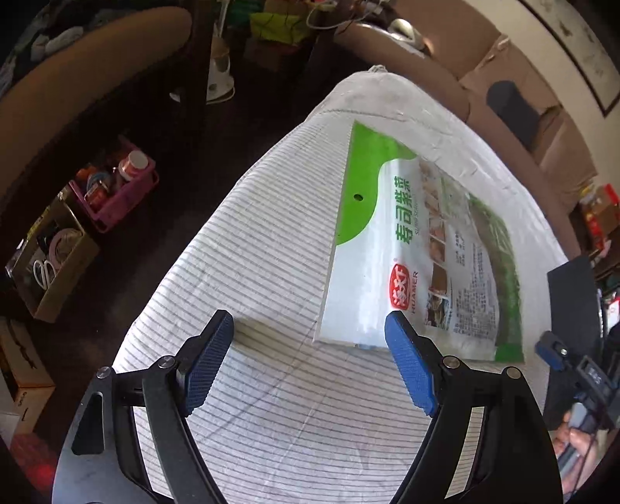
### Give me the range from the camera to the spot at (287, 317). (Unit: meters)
Close to 0.13m.

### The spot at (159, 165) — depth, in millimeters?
The depth is 606mm.

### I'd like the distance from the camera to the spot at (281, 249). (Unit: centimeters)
About 14cm.

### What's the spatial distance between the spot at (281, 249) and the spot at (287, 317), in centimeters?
Roughly 4cm in a straight line.

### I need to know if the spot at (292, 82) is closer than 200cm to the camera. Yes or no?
Yes

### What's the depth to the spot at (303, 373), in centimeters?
The spot at (303, 373) sits about 12cm away.

